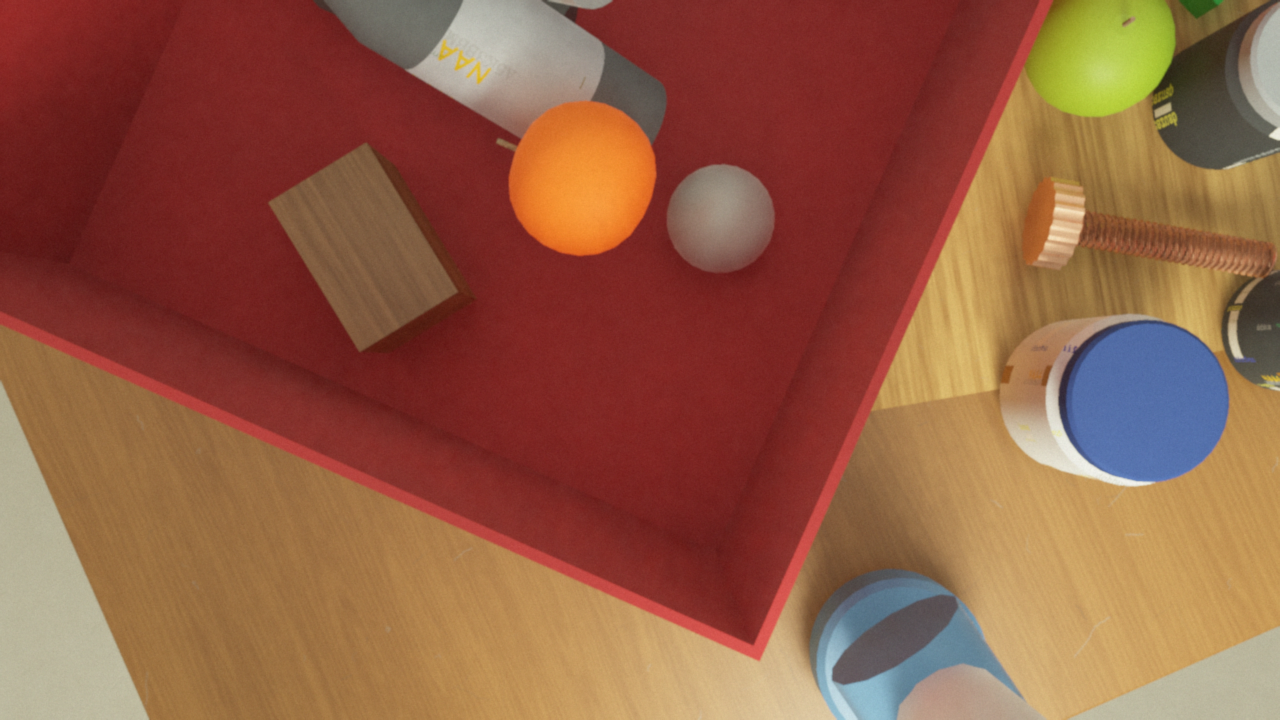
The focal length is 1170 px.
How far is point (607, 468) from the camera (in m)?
0.646
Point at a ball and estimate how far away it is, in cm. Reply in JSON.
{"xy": [720, 218], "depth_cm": 59.0}
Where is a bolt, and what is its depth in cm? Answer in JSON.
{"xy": [1073, 226], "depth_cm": 60.0}
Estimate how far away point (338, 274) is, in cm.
57.8
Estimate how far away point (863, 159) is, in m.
0.646
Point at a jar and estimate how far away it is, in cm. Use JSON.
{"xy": [1115, 398], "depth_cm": 54.8}
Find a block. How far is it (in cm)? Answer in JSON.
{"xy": [372, 250], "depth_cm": 57.8}
